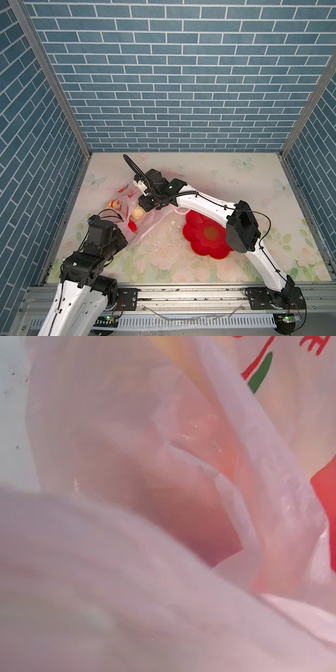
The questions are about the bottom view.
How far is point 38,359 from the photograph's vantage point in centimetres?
24.0

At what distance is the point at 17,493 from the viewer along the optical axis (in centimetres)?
20.5

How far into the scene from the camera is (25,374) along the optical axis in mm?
238

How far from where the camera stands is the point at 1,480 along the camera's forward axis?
0.216 m

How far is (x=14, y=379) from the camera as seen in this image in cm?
23.5

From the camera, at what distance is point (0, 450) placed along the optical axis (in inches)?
8.71

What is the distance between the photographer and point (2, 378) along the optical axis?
0.233 metres

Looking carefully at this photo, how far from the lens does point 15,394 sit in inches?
9.15

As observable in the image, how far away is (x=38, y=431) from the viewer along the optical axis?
8.93 inches
